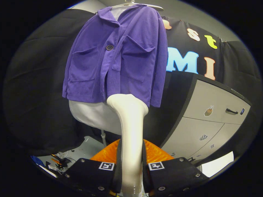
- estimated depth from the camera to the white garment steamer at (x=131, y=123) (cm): 12.9
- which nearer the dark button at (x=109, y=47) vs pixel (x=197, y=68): dark button at (x=109, y=47)
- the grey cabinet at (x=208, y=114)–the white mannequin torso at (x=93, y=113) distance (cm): 42.4
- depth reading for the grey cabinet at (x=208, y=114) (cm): 22.9
